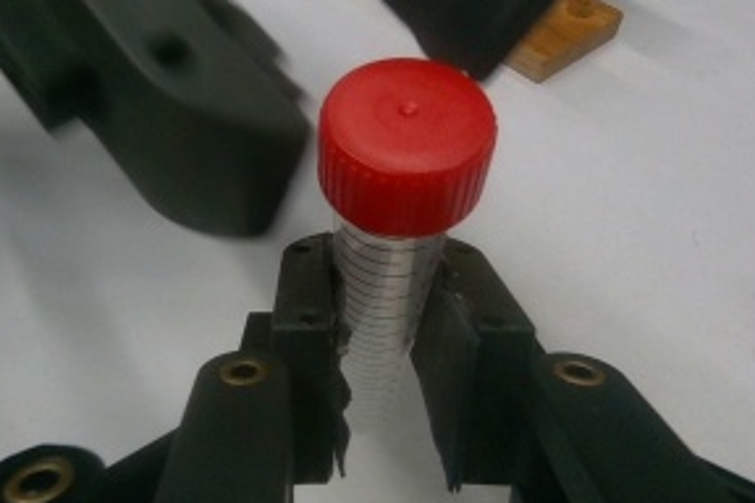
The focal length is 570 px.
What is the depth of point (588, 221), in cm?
25.0
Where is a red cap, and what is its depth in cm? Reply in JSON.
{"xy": [405, 119], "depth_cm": 5.9}
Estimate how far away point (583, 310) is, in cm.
22.4
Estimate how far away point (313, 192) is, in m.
0.27
